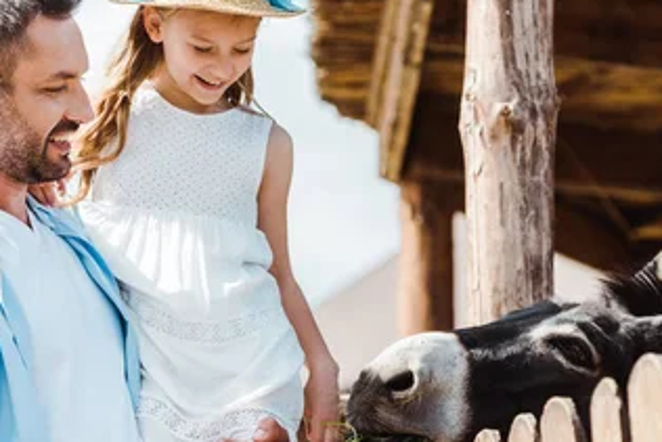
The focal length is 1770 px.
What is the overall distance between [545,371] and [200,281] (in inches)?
29.7

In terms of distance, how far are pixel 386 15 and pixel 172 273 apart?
11.9 ft

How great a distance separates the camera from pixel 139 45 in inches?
137

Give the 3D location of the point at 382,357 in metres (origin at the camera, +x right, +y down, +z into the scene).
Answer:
(0.10, 0.25, 3.28)

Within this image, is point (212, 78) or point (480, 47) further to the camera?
point (480, 47)

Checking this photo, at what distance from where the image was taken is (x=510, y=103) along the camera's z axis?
429cm

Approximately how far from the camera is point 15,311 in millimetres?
2855

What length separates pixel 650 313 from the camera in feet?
12.7

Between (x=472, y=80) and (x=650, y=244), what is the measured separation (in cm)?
536

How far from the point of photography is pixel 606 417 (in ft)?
8.88

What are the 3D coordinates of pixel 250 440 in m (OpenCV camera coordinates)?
(-0.14, 0.38, 3.01)

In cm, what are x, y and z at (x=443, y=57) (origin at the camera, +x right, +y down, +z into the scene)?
(46, -66, 718)

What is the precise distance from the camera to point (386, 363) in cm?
325

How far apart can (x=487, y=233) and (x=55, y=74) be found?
1604mm

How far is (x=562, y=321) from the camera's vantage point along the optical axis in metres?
3.54

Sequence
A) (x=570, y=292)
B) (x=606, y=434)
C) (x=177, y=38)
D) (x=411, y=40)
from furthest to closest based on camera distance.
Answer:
(x=570, y=292) → (x=411, y=40) → (x=177, y=38) → (x=606, y=434)

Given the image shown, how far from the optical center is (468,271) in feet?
14.5

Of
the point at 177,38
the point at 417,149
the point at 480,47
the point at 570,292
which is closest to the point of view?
the point at 177,38

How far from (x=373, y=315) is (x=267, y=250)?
735 cm

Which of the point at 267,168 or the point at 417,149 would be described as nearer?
the point at 267,168

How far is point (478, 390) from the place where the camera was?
11.2 feet

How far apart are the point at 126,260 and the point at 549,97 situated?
155 centimetres
